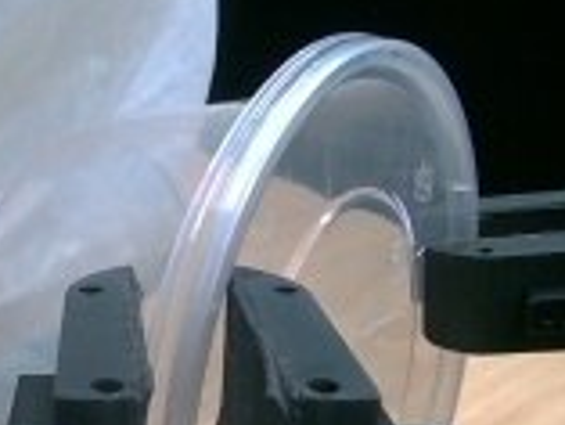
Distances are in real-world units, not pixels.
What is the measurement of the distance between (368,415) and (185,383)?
27 millimetres

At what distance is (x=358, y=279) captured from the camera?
19.2 centimetres

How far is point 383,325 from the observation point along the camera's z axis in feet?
0.639

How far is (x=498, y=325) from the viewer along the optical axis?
0.173 m

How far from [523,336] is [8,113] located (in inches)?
5.10

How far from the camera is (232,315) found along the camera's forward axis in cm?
10.3

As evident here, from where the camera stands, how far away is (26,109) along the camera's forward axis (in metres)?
0.197

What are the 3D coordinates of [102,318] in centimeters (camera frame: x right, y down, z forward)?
(-2.2, 1.3, 9.2)

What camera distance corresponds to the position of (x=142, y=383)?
0.267 ft

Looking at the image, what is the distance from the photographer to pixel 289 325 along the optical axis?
0.093 meters

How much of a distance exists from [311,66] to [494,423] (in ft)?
0.971

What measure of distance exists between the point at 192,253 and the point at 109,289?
1.4 cm

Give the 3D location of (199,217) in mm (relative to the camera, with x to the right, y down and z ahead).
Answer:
(-11, 1, 105)

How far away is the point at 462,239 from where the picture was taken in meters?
0.190

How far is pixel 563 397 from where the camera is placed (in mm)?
428

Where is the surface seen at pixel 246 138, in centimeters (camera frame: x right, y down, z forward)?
(-0.6, -1.0, 11.4)
